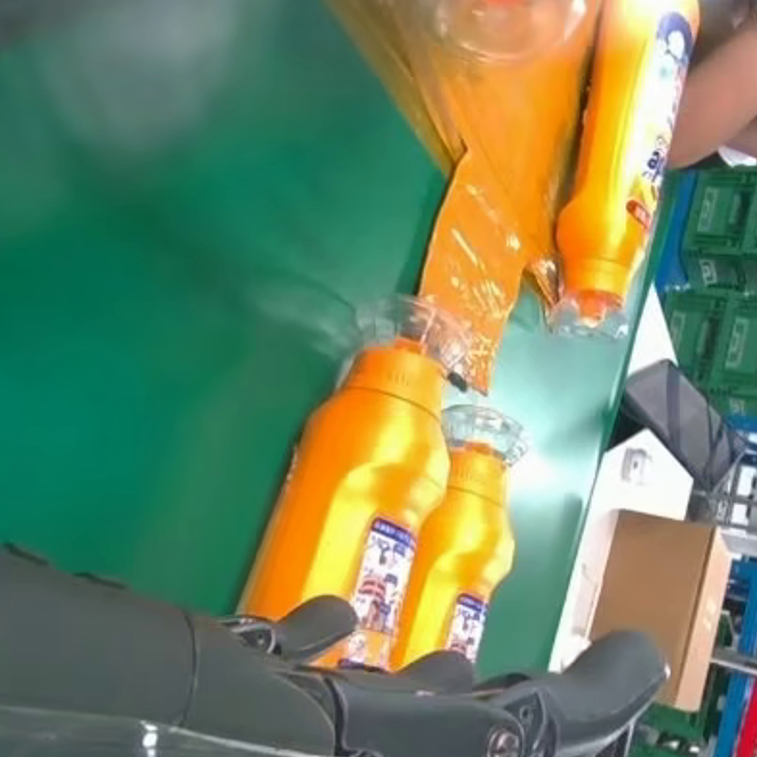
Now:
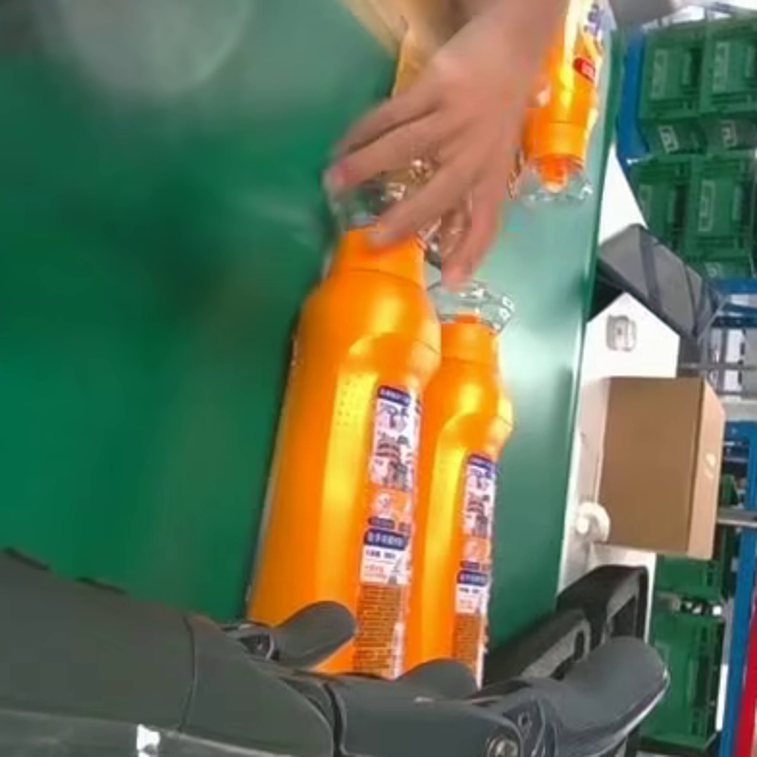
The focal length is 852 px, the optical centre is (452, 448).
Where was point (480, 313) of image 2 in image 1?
[495, 443]
